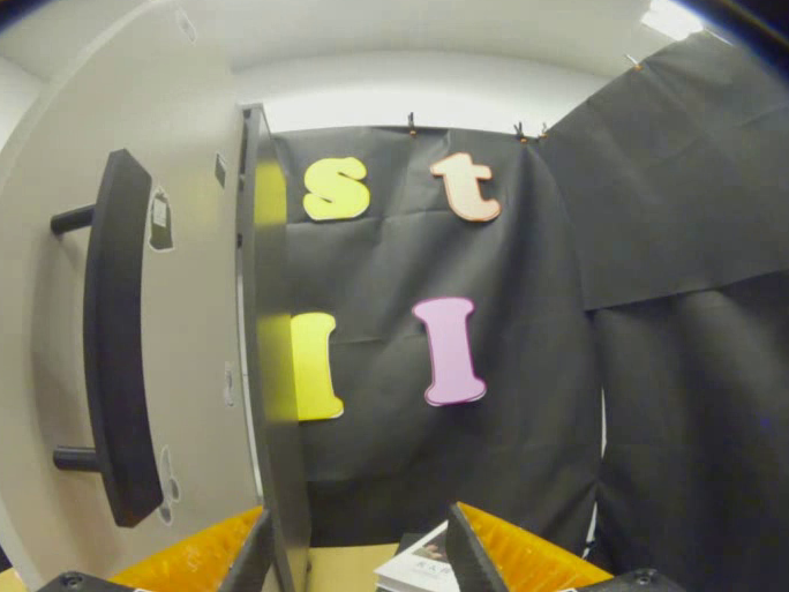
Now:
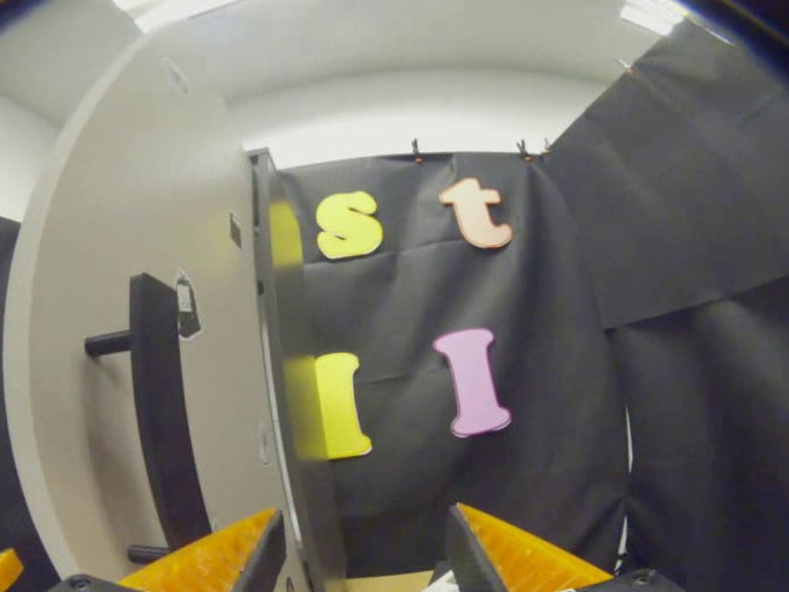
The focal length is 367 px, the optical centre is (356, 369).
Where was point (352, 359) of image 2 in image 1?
[329, 320]
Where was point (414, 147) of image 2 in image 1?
[410, 120]
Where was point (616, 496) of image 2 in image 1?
[587, 480]
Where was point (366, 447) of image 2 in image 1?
[337, 410]
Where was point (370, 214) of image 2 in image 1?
[359, 179]
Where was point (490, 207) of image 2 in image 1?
[481, 182]
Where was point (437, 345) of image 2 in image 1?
[416, 311]
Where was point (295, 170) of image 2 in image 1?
[288, 134]
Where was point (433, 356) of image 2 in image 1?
[411, 321]
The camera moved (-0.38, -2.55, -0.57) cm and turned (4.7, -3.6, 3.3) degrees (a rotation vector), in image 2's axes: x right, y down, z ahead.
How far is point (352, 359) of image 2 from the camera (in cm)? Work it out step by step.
Same point in image 1: (329, 320)
Lens distortion: small
Corrected for the turn = (329, 320) rotated by (-4.7, 3.6, -3.3) degrees = (350, 351)
Disparity in y = 351 - 359 = -8 px, too small to triangulate
Depth ≈ 95.1 cm
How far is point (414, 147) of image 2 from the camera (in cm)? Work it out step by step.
Same point in image 1: (410, 120)
Lens distortion: too large to triangulate
Depth ≈ 94.8 cm
